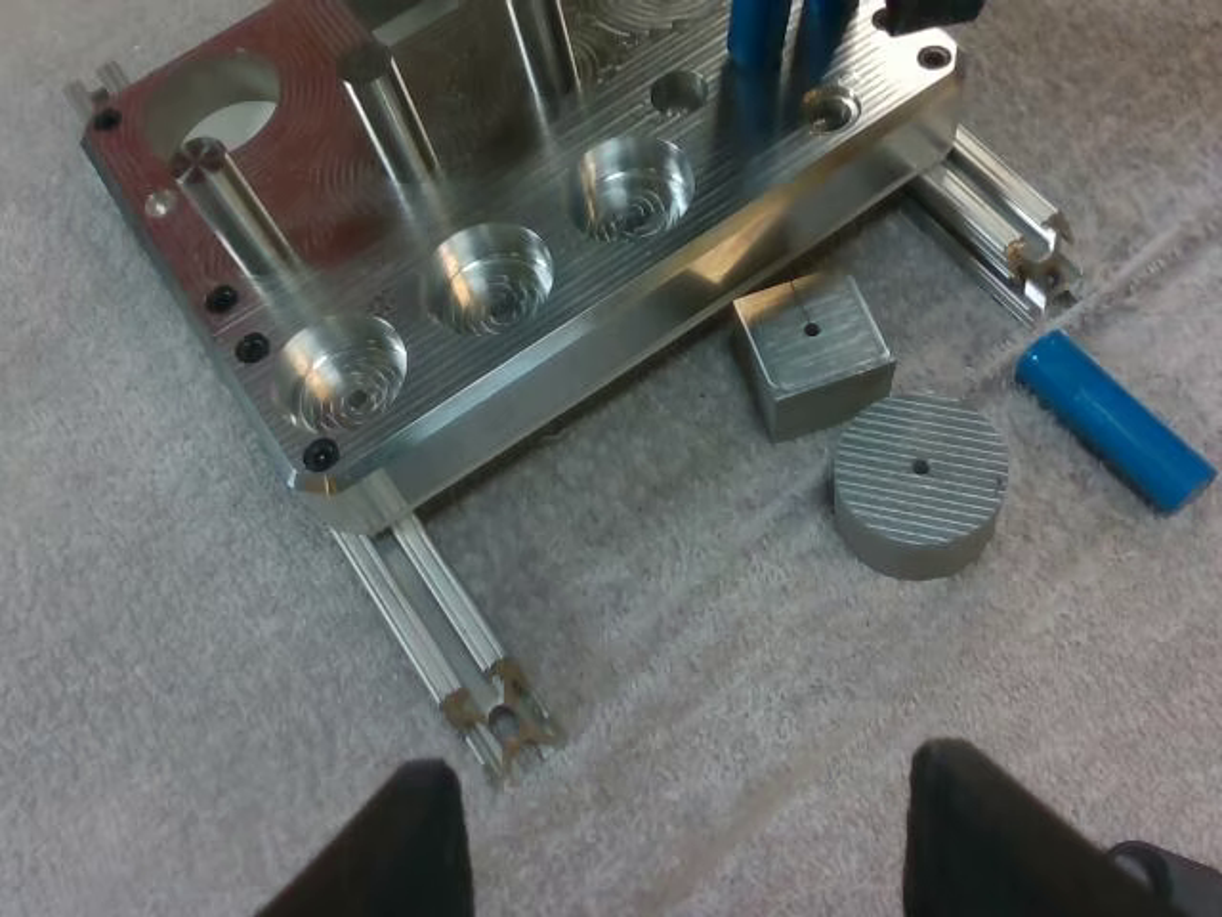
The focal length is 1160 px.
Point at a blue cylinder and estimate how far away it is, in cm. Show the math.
Pixel: (1117, 428)
Opposite edges: (1091, 448), (1134, 400)
Apparent size = sqrt((1134 - 1091)**2 + (448 - 400)**2) = 64 px
True size ~ 1.9 cm
Depth = focal length * true size / apparent size = 1160 * 1.9 / 64 = 34.4 cm
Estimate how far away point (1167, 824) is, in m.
0.31
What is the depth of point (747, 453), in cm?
37.7
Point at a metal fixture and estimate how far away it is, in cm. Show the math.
Pixel: (1003, 230)
Opposite edges: (936, 165), (1073, 299)
Apparent size = sqrt((1073 - 936)**2 + (299 - 165)**2) = 192 px
True size ~ 6.2 cm
Depth = focal length * true size / apparent size = 1160 * 6.2 / 192 = 37.5 cm
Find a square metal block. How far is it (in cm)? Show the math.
Pixel: (821, 362)
Opposite edges: (751, 372), (878, 333)
Apparent size = sqrt((878 - 751)**2 + (372 - 333)**2) = 133 px
True size ~ 4.0 cm
Depth = focal length * true size / apparent size = 1160 * 4.0 / 133 = 34.9 cm
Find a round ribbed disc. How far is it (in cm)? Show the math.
Pixel: (923, 463)
Opposite edges: (920, 396), (920, 577)
Apparent size = 577 - 396 = 181 px
True size ~ 5.4 cm
Depth = focal length * true size / apparent size = 1160 * 5.4 / 181 = 34.6 cm
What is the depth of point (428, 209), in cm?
36.4
